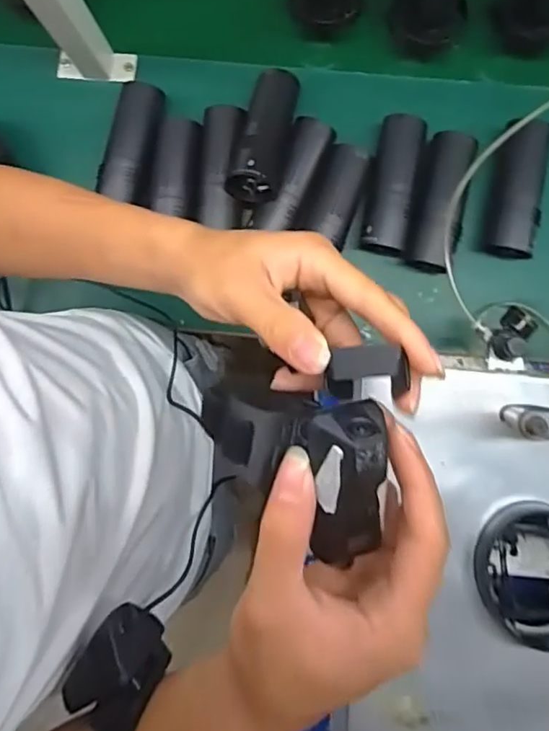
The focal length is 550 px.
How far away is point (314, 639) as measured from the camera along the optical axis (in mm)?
262

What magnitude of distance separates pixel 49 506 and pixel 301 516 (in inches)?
5.70

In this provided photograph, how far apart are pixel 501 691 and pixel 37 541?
40.9cm

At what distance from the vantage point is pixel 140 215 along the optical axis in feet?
1.05

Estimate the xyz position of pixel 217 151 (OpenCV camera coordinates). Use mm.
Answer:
(-68, -264, 602)

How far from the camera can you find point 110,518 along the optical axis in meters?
0.37

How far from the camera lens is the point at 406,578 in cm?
25.8

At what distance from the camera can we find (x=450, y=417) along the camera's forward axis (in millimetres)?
522

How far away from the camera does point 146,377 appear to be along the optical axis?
0.48 meters

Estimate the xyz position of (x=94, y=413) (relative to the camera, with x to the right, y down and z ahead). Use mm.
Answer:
(-115, 18, 377)

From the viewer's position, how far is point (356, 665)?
10.34 inches

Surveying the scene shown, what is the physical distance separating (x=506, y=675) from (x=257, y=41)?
73.6 centimetres

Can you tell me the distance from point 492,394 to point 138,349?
1.064 feet

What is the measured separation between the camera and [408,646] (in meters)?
0.26

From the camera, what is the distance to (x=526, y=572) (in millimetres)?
572

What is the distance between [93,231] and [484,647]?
1.492 feet

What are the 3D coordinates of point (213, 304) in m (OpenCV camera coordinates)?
(-0.030, -0.037, 0.275)

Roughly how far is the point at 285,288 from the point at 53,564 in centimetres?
18.2
